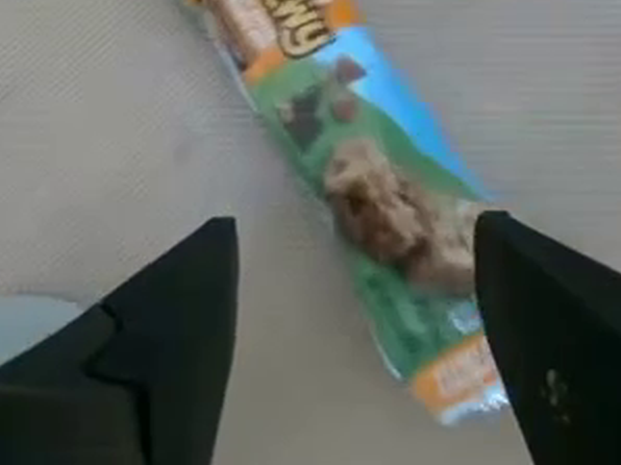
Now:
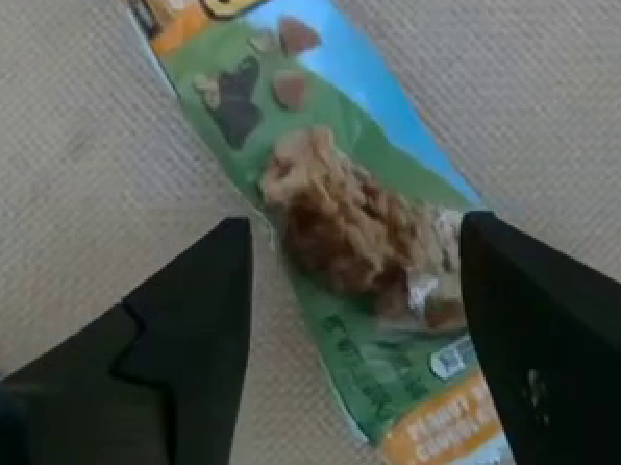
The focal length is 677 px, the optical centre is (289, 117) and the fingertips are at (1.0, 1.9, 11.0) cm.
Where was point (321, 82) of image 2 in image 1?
[367, 103]
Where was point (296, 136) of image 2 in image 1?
[349, 143]
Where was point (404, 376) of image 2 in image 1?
[430, 328]
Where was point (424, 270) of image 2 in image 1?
[444, 244]
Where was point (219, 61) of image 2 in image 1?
[291, 88]
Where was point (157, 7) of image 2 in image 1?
[246, 49]
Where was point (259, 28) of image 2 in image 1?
[321, 64]
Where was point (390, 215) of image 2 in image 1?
[419, 202]
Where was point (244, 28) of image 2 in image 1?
[310, 64]
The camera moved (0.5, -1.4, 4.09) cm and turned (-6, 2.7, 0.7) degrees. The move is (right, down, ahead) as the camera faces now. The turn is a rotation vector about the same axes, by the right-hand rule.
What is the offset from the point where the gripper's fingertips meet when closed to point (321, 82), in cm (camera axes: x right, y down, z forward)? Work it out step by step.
In image 1: (367, 103)
Lens distortion: small
Corrected for the turn = (367, 103) rotated by (6, -2.7, -0.7) degrees = (335, 31)
Disparity in y = 31 − 82 = -51 px
Pixels from centre = 31 − 117 = -86 px
Depth = (focal length × move down − pixels from centre × move ahead) / disparity = (677 × (-1.4) − (-86) × 4.09) / (-51) = (-947.8 − (-351.74)) / (-51) = -596.06 / (-51) = 11.7 cm
Right of the camera = (x − centre x) × depth / focal length = (321 − 289) × 11.7 / 677 = 0.6 cm
Down from the camera = (y − centre y) × depth / focal length = (82 − 117) × 11.7 / 677 = -0.6 cm
From the fingertips = (right, down, depth) − fingertips = (0.6, -0.6, 11.7) − (1.0, 1.9, 11.0) = (-0.4, -2.5, 0.7) cm
Between the fingers? no
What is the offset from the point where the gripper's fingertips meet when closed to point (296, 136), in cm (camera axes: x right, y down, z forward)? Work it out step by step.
In image 1: (349, 143)
Lens distortion: small
Corrected for the turn = (349, 143) rotated by (6, -2.7, -0.7) degrees = (317, 72)
Disparity in y = 72 − 136 = -64 px
Pixels from centre = 72 − 117 = -45 px
Depth = (focal length × move down − pixels from centre × move ahead) / disparity = (677 × (-1.4) − (-45) × 4.09) / (-64) = (-947.8 − (-184.05)) / (-64) = -763.75 / (-64) = 11.9 cm
Right of the camera = (x − centre x) × depth / focal length = (296 − 289) × 11.9 / 677 = 0.1 cm
Down from the camera = (y − centre y) × depth / focal length = (136 − 117) × 11.9 / 677 = 0.3 cm
From the fingertips = (right, down, depth) − fingertips = (0.1, 0.3, 11.9) − (1.0, 1.9, 11.0) = (-0.9, -1.6, 0.9) cm
Between the fingers? maybe
